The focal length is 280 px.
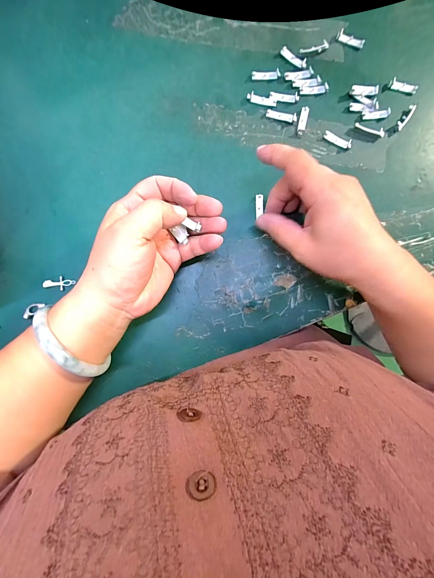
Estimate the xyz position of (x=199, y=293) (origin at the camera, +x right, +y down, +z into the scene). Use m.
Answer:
(-0.017, 0.005, 0.269)

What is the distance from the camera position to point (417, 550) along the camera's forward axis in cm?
11.1

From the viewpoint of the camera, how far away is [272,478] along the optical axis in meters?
0.14

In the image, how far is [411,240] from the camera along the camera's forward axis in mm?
281

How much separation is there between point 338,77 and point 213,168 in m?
0.16

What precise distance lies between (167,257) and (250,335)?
11.0 cm

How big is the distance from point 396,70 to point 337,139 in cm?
9.8

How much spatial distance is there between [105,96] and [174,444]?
315 millimetres

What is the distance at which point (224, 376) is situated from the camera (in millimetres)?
189

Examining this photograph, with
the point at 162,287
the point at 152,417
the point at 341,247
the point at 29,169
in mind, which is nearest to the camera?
the point at 152,417

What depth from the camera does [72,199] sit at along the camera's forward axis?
270 millimetres

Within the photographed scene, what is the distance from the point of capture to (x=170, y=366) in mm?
264

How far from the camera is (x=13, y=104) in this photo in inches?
10.76

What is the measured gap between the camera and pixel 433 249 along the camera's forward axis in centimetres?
28.2

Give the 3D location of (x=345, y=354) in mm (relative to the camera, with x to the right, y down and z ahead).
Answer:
(95, 49, 205)

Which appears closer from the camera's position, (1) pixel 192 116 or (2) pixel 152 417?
(2) pixel 152 417

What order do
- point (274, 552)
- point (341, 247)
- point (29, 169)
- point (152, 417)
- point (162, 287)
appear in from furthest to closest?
point (29, 169), point (162, 287), point (341, 247), point (152, 417), point (274, 552)

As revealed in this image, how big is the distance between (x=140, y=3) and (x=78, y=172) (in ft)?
0.60

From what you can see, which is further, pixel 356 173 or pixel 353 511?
pixel 356 173

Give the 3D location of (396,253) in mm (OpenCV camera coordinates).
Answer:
(136, -27, 210)

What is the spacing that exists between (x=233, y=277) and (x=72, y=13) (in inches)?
12.18

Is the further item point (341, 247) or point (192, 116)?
point (192, 116)

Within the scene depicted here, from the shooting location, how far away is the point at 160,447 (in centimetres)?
15.2
